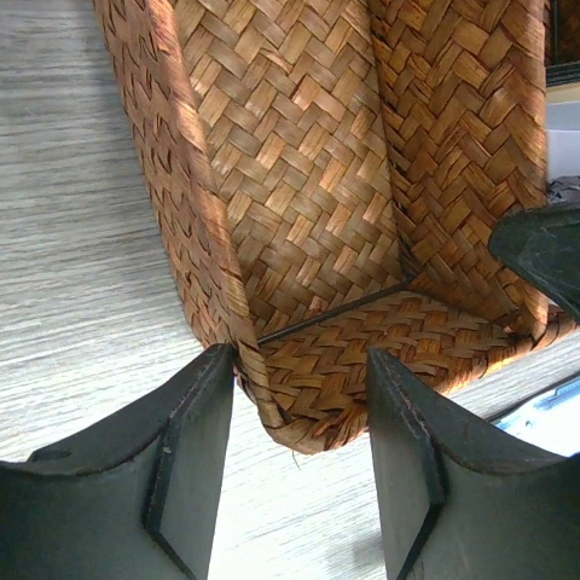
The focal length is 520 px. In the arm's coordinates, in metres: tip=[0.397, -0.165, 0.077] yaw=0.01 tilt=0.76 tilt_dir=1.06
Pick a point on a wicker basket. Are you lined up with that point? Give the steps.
Wicker basket: pixel (336, 115)
Going straight down, the gripper lands at: (230, 306)
Gap right in the image: about 0.043 m
Gap up in the image: about 0.072 m
Image right, in the arm's axes = (cos(yaw), sin(yaw)) = (cos(0.01), sin(0.01)) = (1.000, 0.010)
Image up, in the arm's axes = (-sin(yaw), cos(yaw)) = (-0.010, 1.000)
Move = gap right * image right + gap up * image up = 0.043 * (1.000, 0.010) + 0.072 * (-0.010, 1.000) = (0.042, 0.072) m
New position = tip + move = (0.397, -0.165) + (0.042, 0.072) = (0.439, -0.093) m
Length of the move = sqrt(0.042^2 + 0.072^2) = 0.083 m
Lined up (within 0.02 m)? 0.083 >= 0.02, so no
